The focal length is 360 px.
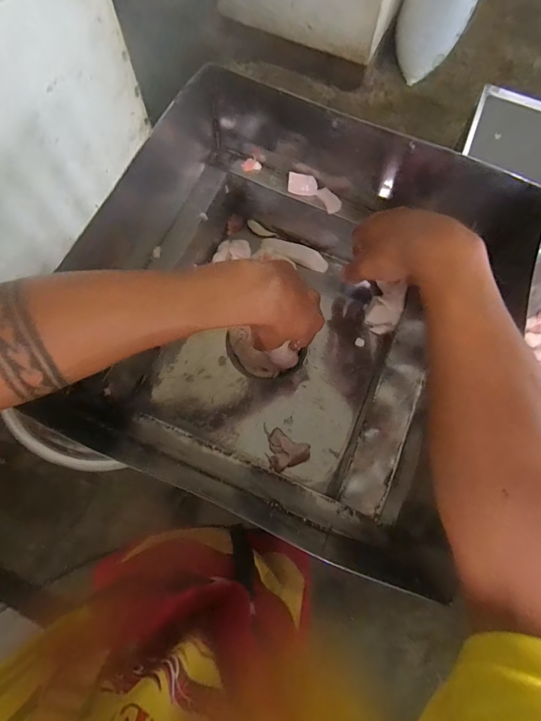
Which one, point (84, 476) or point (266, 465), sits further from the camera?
point (84, 476)

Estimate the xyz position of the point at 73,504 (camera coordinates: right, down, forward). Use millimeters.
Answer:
(-685, 499, 1246)

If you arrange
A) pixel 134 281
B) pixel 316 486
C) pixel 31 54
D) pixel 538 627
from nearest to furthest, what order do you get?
1. pixel 538 627
2. pixel 134 281
3. pixel 316 486
4. pixel 31 54

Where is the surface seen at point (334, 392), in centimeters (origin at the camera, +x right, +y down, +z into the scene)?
(8.0, 4.0, 45.1)

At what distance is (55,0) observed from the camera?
1.068 meters

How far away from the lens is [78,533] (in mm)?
1217

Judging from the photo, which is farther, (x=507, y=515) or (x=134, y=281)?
(x=134, y=281)

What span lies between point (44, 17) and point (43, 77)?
0.148 metres

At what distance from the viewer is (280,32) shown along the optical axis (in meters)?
2.028

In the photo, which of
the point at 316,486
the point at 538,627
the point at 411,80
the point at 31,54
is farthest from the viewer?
the point at 411,80

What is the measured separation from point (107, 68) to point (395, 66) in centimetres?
175.7

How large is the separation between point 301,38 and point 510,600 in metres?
2.663

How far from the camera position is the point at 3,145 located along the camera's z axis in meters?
1.131

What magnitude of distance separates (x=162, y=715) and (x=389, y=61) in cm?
291.6

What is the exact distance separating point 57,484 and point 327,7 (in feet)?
8.359

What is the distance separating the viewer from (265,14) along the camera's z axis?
6.451ft

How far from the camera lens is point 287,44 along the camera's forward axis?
2082 mm

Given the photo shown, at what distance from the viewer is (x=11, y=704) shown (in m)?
0.217

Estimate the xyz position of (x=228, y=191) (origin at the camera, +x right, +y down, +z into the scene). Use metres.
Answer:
(-0.054, -0.219, 0.464)

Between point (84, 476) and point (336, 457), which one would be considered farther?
point (84, 476)

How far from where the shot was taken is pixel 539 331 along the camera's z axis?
69.9 centimetres

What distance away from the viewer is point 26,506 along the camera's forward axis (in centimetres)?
125.7

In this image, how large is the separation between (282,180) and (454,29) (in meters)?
2.353
